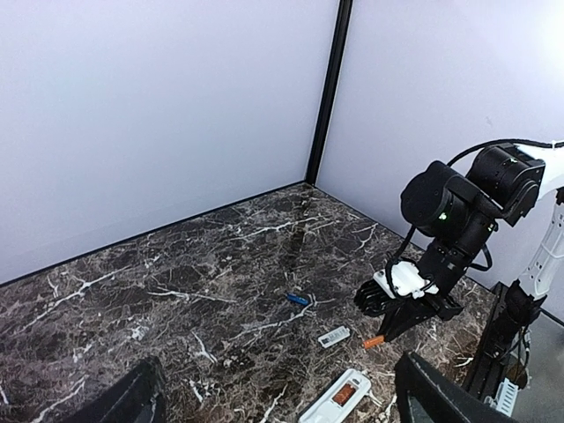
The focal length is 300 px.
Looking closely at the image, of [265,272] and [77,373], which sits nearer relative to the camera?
[77,373]

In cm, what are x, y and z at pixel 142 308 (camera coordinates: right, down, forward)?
(-23.8, 17.3, 49.0)

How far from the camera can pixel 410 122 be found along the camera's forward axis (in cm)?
78.8

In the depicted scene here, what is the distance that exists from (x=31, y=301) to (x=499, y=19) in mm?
1216

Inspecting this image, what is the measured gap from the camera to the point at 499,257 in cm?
68.3

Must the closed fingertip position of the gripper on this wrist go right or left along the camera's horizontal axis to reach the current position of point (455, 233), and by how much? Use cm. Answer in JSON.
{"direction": "right", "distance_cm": 18.5}

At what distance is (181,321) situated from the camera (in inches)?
19.06

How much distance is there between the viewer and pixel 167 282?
55.6 cm

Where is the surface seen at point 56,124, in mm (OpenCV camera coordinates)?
(-404, -163, 444)

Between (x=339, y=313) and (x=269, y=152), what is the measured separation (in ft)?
1.738

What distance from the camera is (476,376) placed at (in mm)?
427

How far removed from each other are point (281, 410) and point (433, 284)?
274 millimetres

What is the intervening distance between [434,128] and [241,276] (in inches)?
25.22

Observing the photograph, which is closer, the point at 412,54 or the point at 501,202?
the point at 501,202

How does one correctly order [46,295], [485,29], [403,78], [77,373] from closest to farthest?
[77,373]
[46,295]
[485,29]
[403,78]

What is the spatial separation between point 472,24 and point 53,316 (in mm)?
1137

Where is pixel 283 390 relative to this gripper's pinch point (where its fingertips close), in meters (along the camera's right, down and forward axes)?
(0.010, 0.214, 0.310)

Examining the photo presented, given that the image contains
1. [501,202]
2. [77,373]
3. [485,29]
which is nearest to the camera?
[501,202]

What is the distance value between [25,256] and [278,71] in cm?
77.5

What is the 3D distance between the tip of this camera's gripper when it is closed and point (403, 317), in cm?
29.0

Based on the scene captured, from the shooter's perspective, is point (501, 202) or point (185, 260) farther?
point (185, 260)

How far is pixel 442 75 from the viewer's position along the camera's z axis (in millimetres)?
670

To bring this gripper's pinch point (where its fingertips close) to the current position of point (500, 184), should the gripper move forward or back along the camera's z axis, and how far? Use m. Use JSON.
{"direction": "forward", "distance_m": 0.169}

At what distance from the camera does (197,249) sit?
0.654 m

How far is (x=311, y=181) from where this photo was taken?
1.097 metres

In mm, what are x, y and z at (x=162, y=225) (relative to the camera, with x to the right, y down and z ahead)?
(-283, 32, 727)

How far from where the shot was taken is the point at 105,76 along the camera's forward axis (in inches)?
18.55
